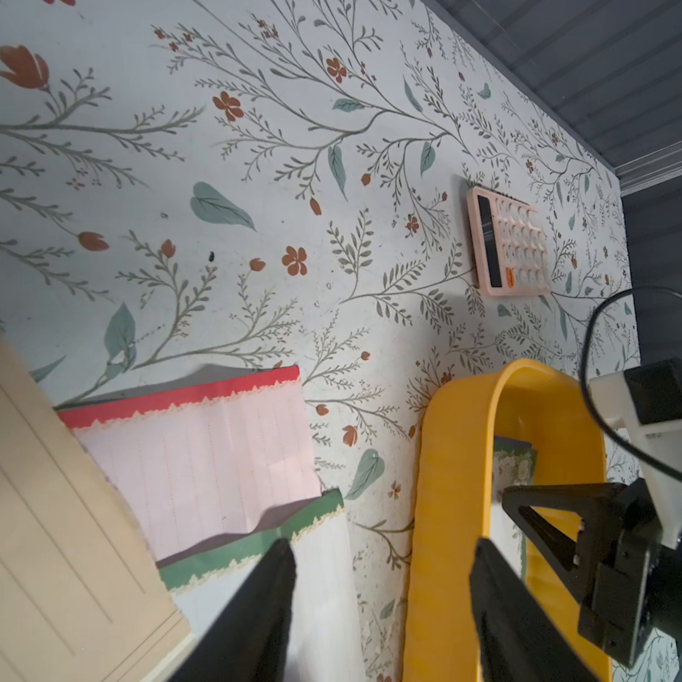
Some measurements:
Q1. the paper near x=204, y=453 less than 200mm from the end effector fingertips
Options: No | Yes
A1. Yes

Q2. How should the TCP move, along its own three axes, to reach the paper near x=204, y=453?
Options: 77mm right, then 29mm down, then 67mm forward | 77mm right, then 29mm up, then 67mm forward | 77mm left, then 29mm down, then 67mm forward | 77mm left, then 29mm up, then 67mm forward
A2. 77mm left, then 29mm down, then 67mm forward

